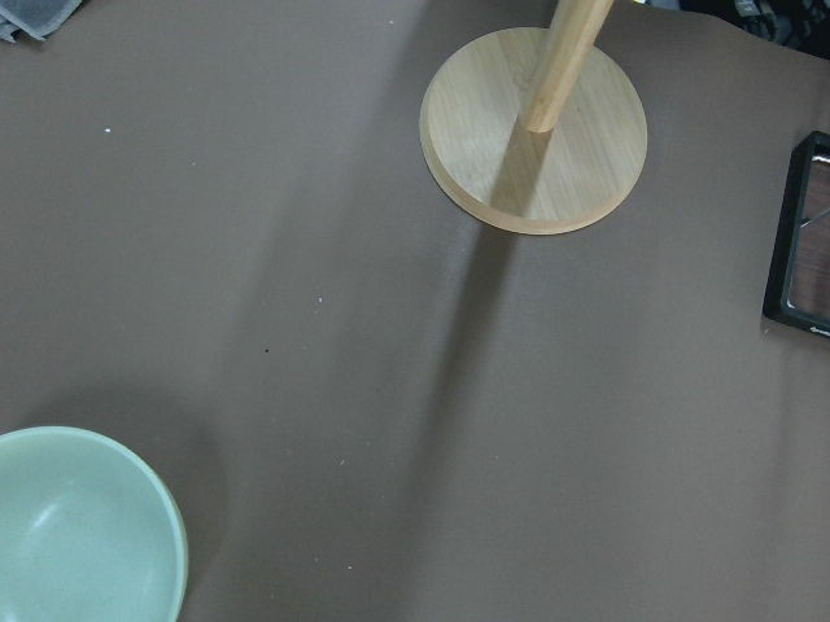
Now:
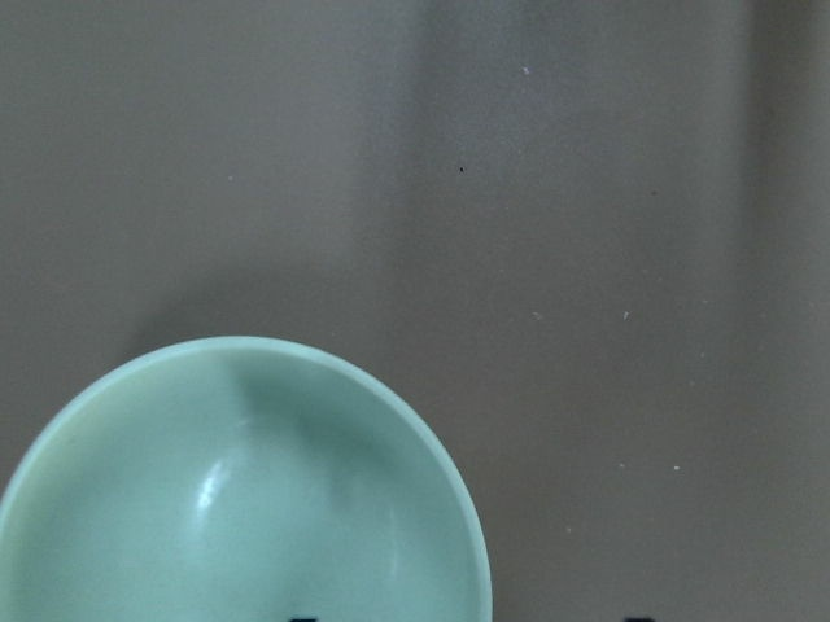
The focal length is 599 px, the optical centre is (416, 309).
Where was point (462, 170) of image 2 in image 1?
[267, 351]
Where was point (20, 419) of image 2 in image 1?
out of view
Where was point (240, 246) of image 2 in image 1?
[116, 369]
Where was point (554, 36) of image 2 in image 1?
[341, 284]
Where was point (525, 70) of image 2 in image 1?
[320, 300]
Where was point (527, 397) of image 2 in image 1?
[268, 502]
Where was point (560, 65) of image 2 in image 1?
[341, 301]
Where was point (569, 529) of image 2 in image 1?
[272, 596]
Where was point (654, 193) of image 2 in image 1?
[377, 389]
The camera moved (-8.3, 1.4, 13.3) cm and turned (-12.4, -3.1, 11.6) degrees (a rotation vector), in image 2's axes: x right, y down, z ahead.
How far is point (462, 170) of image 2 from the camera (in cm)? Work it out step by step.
Same point in image 1: (267, 351)
Lens distortion: small
Without the rotation = (267, 351) rotated by (12.4, 3.1, -11.6) degrees = (299, 248)
Disparity in x = 299 − 462 = -163 px
Pixels from centre = 299 − 416 = -117 px
Depth = (focal length × move right − pixels from centre × move ahead) / disparity = (599 × (-8.3) − (-117) × 13.3) / (-163) = (-4971.7 − (-1556.1)) / (-163) = -3415.6 / (-163) = 21.0 cm
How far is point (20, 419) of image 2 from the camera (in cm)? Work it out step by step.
Same point in image 1: out of view, so can't triangulate
Estimated depth ≈ 20.8 cm
